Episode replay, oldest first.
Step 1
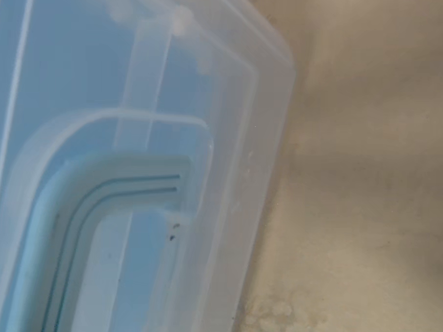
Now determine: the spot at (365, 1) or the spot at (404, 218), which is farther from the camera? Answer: the spot at (365, 1)
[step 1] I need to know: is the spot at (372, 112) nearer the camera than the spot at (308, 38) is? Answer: yes
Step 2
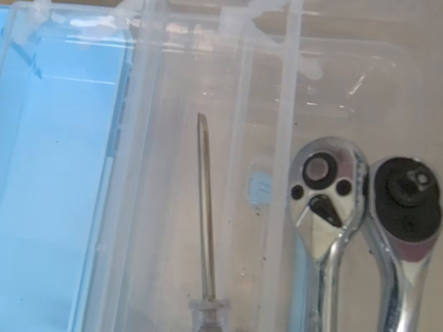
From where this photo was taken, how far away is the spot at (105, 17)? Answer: approximately 17.9 cm
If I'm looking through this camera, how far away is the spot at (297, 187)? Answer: approximately 12.9 cm
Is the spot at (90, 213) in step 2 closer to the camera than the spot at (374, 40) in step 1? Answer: no
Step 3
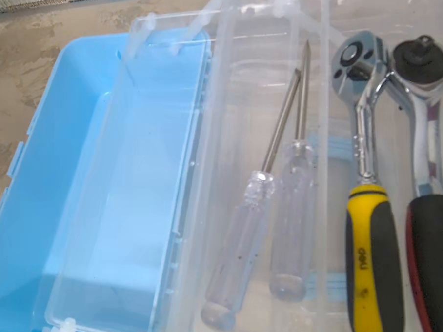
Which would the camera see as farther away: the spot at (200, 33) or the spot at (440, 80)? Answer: the spot at (200, 33)
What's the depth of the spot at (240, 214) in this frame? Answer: approximately 16.4 cm
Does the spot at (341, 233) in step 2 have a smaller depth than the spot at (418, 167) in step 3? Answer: yes
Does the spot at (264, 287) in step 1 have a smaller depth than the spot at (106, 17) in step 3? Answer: yes
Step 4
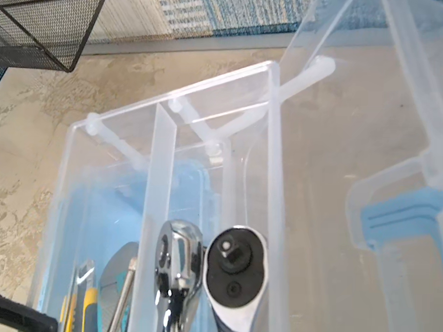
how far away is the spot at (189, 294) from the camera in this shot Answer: approximately 13.2 cm
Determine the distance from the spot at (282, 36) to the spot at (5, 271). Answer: approximately 44.0 cm
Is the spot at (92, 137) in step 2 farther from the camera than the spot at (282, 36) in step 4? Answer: no
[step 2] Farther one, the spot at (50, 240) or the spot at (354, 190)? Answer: the spot at (50, 240)
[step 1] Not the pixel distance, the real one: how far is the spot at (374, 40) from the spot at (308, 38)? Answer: approximately 3.3 cm
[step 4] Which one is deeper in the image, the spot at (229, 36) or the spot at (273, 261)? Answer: the spot at (229, 36)
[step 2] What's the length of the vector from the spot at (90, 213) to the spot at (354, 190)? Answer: approximately 19.0 cm
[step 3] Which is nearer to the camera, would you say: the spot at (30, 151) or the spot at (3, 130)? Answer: the spot at (30, 151)
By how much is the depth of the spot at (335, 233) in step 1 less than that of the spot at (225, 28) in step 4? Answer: 29.9 cm
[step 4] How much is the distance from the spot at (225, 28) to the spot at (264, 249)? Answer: approximately 38.0 cm
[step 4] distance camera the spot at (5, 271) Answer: approximately 38.5 cm
